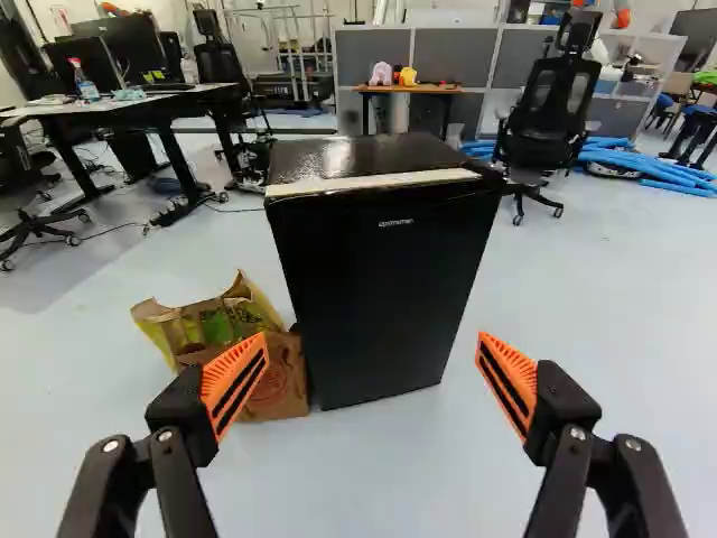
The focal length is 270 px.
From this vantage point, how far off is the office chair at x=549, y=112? roughly 1.59 m
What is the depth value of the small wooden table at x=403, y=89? roughly 2.38 m
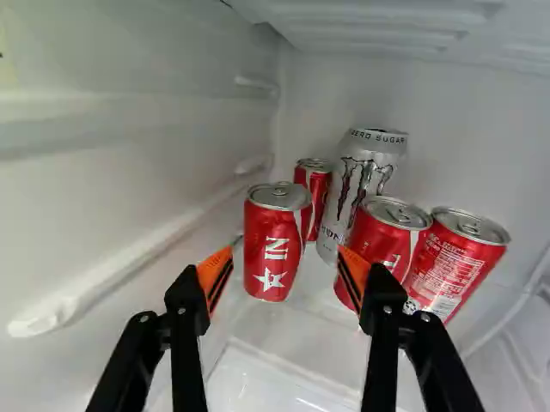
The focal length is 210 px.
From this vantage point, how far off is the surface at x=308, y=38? roughly 0.18 m
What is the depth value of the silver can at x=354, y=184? roughly 0.20 m
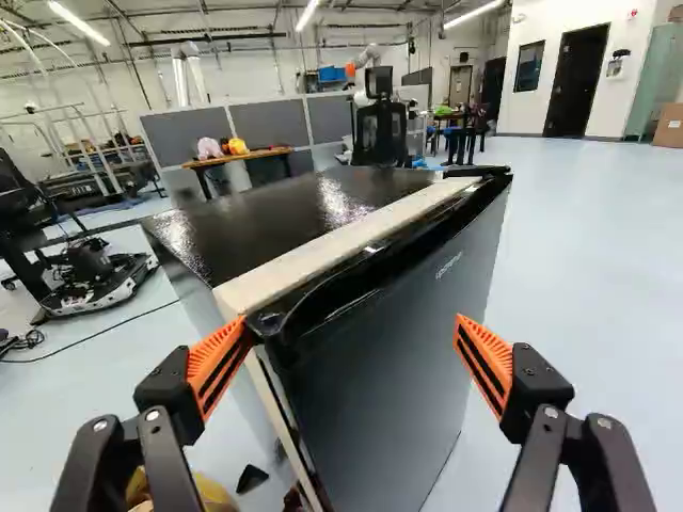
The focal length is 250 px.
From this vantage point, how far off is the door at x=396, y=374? roughly 0.28 m
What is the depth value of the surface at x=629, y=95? roughly 4.24 m
